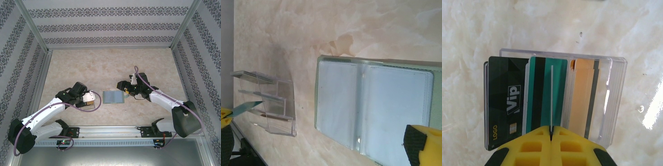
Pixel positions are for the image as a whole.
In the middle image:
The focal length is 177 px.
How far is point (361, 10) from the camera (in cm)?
19.3
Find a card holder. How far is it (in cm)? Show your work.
Position in the image: (372, 105)
Endpoints: (379, 164), (386, 62)
Size in the image = sqrt((386 - 379)^2 + (164 - 62)^2) = 102 px
Actual size: about 10.3 cm
Distance = focal length * actual size / size in the image = 177 * 10.3 / 102 = 17.9 cm
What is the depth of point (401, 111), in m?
0.156
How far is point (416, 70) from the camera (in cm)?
14.6
